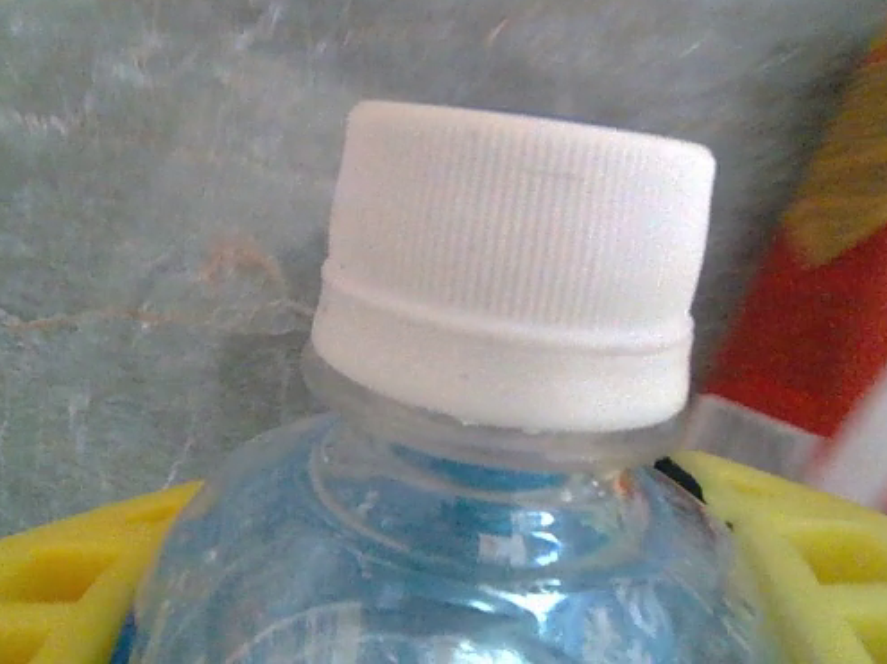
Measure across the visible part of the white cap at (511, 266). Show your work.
Real size ≈ 2.6 cm
Edge pixels: (492, 424), (529, 117)
Apparent size = sqrt((529 - 492)^2 + (424 - 117)^2) = 309 px
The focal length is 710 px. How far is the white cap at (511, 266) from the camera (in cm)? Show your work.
Distance = focal length * real size / apparent size = 710 * 2.6 / 309 = 6.0 cm
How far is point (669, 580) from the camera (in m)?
0.06
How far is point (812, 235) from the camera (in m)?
0.16
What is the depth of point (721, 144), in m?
0.19
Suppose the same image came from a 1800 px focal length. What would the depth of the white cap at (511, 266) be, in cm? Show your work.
Distance = focal length * real size / apparent size = 1800 * 2.6 / 309 = 15.1 cm
